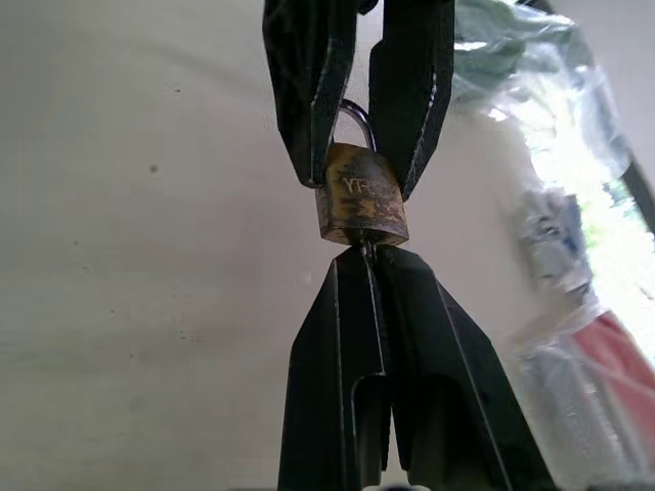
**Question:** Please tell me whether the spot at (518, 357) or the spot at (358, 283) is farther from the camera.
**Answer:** spot at (518, 357)

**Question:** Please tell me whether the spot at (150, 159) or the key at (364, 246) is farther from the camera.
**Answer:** spot at (150, 159)

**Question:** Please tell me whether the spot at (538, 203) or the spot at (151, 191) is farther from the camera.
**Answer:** spot at (538, 203)

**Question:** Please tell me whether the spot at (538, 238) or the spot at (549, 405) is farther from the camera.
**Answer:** spot at (538, 238)

